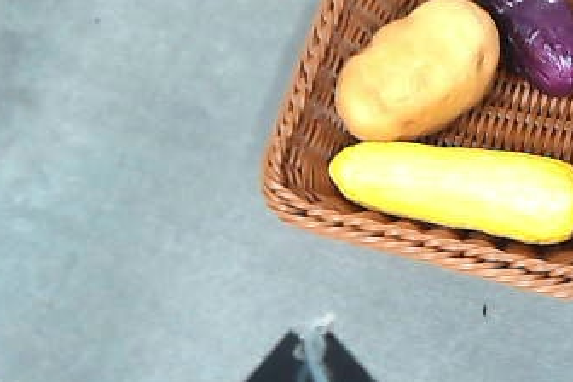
In the real world, how wide is the tan potato at pixel column 420, row 67? Answer in centimetres. Number only. 5.9
How big is the tan potato at pixel column 420, row 67 along its longest side? Answer in centimetres. Number only. 9.1
What's the range from the camera to the woven brown basket at pixel column 306, row 118? Answer in centimetres. Number only. 40.3
From the woven brown basket at pixel column 306, row 118, how far is the tan potato at pixel column 420, row 67? Answer in centimetres. Number only. 6.5
